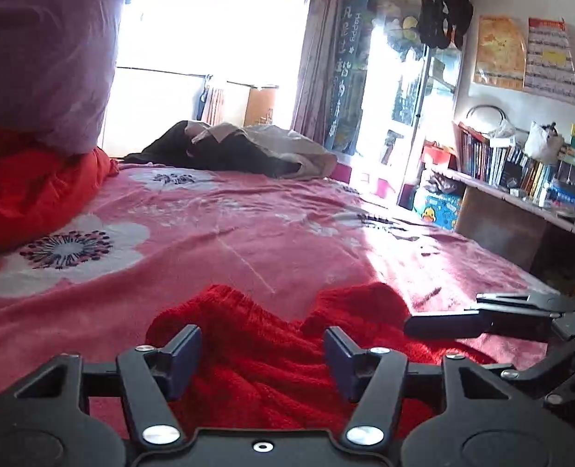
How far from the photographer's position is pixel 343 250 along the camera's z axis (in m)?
0.513

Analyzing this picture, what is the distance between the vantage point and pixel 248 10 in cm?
299.4

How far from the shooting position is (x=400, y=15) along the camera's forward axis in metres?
1.795

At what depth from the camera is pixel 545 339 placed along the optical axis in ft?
0.555

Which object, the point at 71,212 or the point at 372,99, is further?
the point at 372,99

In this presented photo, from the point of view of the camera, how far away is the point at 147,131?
9.987 ft

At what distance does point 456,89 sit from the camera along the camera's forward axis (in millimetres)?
1793

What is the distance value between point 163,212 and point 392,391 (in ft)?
1.650

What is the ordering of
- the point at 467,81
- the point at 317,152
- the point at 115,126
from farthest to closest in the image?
1. the point at 115,126
2. the point at 467,81
3. the point at 317,152

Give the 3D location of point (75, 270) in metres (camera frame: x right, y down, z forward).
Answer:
(-0.213, 0.035, 0.301)

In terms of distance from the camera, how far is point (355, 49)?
2.048 m

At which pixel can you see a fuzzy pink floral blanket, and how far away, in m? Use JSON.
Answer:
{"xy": [262, 243], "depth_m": 0.467}

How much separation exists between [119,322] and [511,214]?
138.2 cm

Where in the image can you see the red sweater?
[262, 354]

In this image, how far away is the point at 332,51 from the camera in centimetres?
215.2

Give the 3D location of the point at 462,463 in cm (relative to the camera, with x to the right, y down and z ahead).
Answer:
(3.3, 4.1, 4.7)

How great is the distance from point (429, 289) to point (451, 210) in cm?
132.1

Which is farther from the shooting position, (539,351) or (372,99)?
(372,99)

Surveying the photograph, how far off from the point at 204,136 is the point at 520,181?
1416mm
